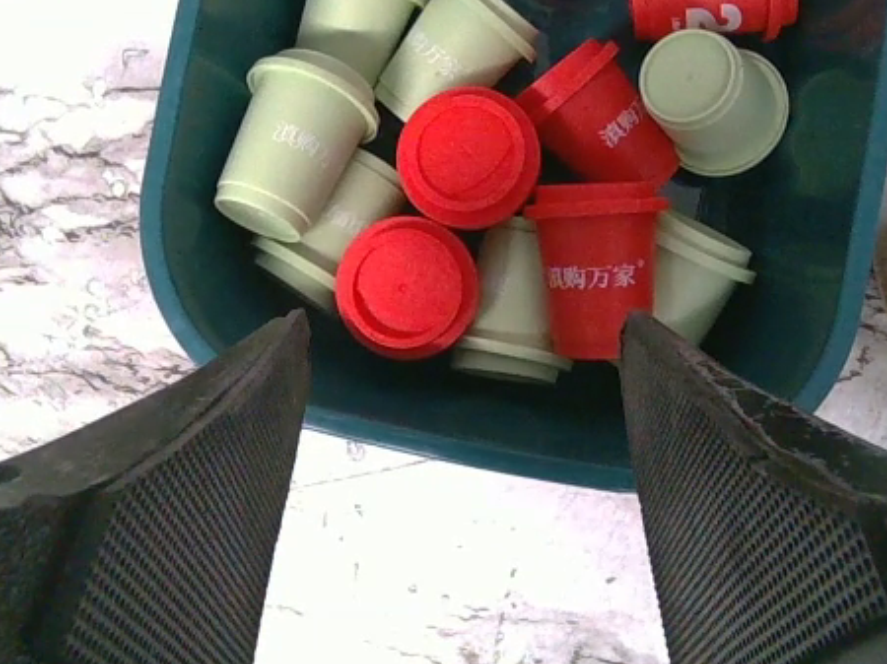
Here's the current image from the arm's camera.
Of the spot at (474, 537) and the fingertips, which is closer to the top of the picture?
The fingertips
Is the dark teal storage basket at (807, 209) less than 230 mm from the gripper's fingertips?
Yes
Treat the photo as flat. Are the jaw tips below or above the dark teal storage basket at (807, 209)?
Below
